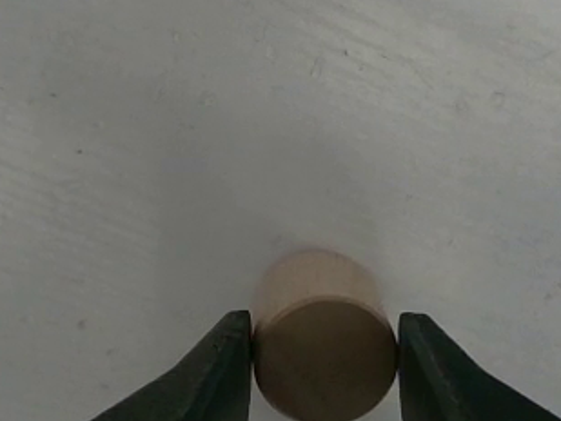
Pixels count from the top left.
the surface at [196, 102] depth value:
15.3 cm
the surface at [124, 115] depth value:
15.3 cm
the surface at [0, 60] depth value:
14.7 cm
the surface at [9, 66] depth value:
14.8 cm
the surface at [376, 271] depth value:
16.4 cm
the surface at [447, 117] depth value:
15.6 cm
